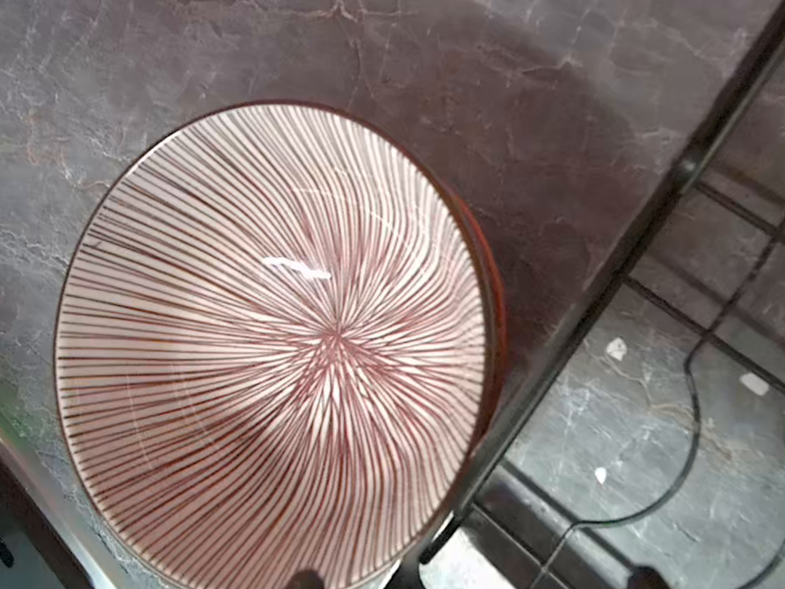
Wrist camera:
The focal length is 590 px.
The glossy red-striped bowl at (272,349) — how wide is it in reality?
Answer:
0.118 m
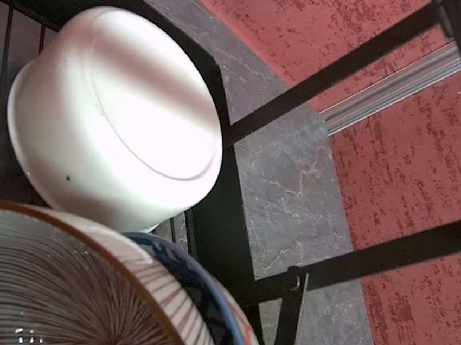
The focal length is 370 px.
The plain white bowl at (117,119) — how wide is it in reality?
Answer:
0.109 m
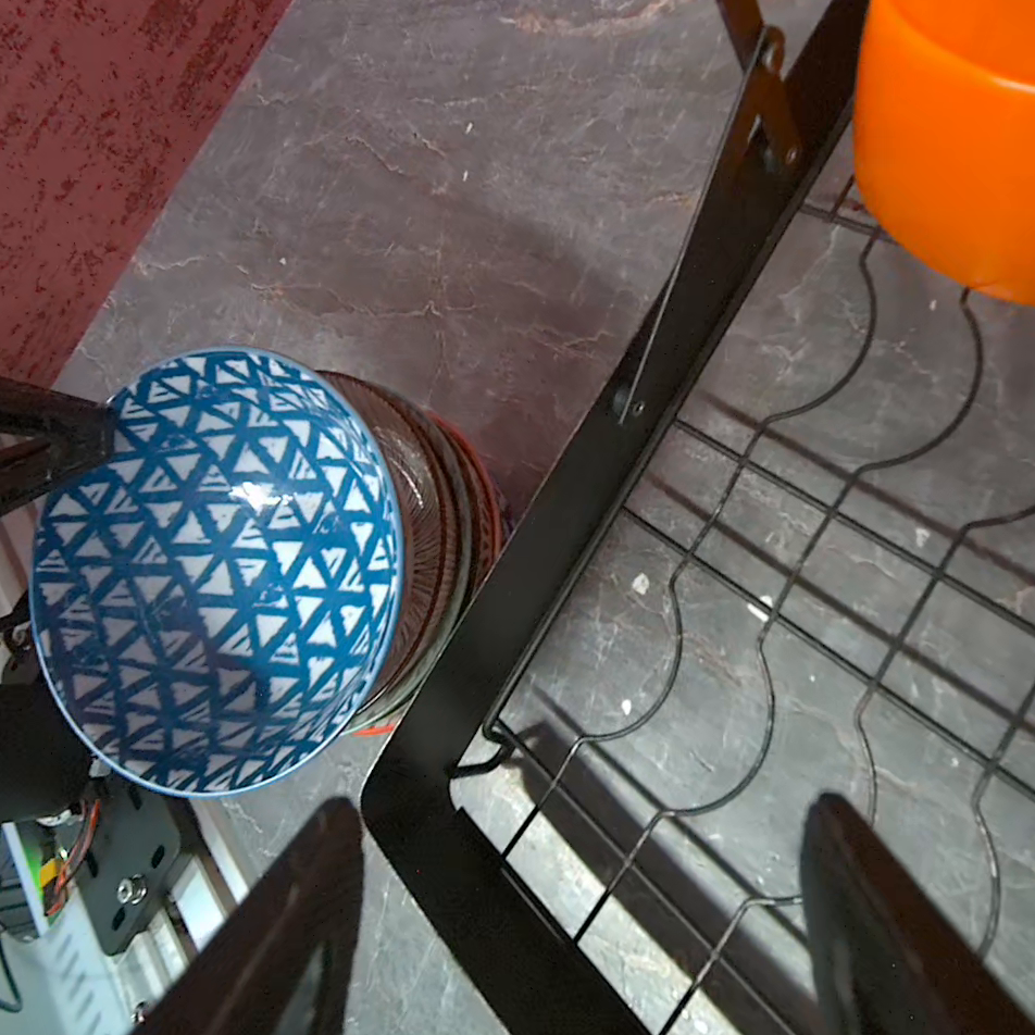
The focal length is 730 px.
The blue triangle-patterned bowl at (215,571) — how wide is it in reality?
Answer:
0.109 m
